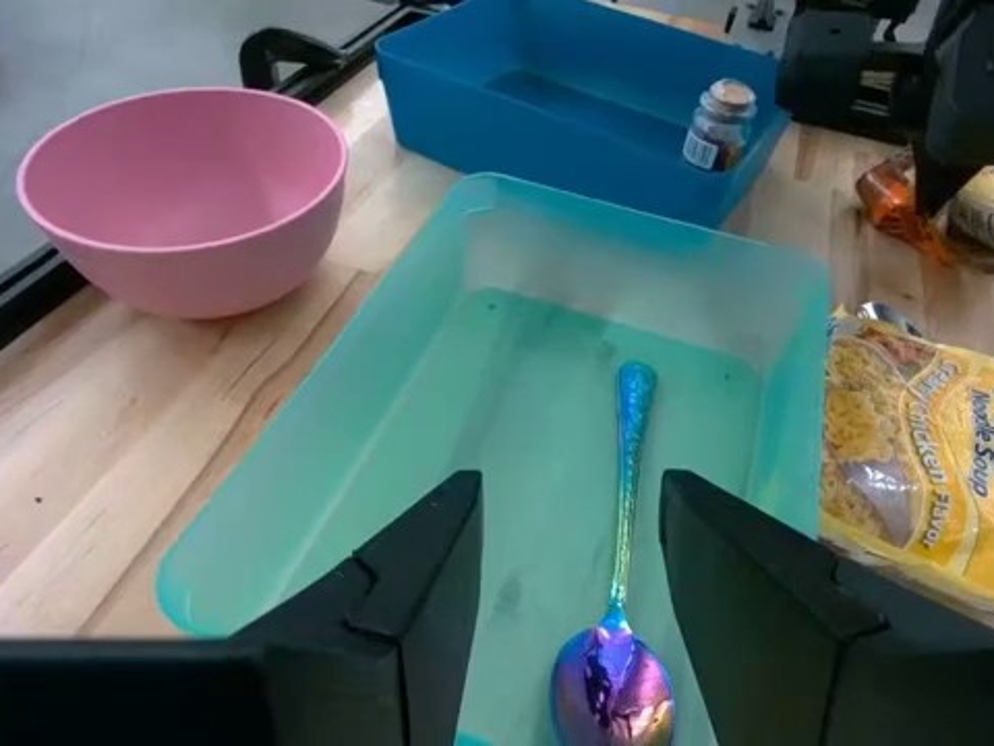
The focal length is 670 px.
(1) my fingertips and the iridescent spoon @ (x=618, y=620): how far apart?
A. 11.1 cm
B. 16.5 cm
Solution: B
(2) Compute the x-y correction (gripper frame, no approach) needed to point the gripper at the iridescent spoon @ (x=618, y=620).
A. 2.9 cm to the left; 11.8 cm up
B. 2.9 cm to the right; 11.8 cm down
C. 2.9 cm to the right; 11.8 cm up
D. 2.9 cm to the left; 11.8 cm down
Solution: B
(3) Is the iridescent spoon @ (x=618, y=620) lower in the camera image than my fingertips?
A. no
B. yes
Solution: B
